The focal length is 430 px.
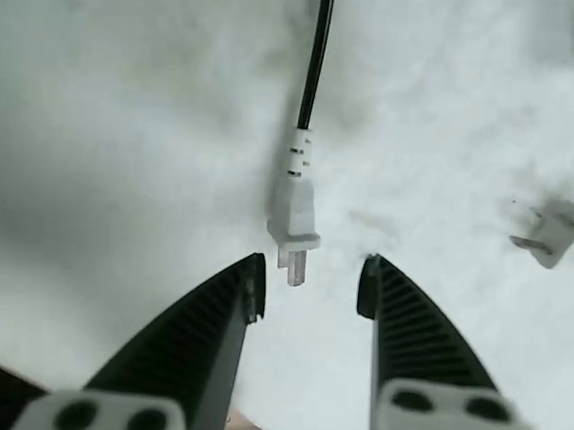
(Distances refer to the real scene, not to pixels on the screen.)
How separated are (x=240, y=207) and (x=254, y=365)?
7.8cm

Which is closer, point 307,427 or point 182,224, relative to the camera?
point 182,224

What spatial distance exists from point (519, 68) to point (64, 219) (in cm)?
16.4

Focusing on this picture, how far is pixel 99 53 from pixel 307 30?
65 millimetres

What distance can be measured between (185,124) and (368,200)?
0.227ft

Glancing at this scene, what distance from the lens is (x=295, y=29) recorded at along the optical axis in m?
0.129

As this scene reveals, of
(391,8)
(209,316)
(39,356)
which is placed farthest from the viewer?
(39,356)

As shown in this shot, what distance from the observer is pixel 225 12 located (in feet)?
0.419

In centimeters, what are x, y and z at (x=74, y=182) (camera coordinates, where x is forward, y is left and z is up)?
(15.4, 7.6, 1.2)

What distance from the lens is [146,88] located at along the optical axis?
138 millimetres

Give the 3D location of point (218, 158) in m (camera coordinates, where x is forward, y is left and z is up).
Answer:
(0.149, 0.024, 0.020)

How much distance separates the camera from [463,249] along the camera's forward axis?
0.164 m

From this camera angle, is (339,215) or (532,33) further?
(339,215)

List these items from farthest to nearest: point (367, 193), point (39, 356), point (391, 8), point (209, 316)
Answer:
point (39, 356) → point (367, 193) → point (391, 8) → point (209, 316)

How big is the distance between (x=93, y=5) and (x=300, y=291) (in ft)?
0.400

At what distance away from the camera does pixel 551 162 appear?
14.7cm

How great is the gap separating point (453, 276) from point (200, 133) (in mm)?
110

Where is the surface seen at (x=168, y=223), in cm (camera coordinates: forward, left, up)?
(16.1, 4.4, -0.3)

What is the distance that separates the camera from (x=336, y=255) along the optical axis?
0.166 metres

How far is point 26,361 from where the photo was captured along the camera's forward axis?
196 mm

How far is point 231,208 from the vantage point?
158mm

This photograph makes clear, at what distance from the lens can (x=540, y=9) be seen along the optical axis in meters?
0.126

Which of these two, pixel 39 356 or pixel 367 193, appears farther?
pixel 39 356
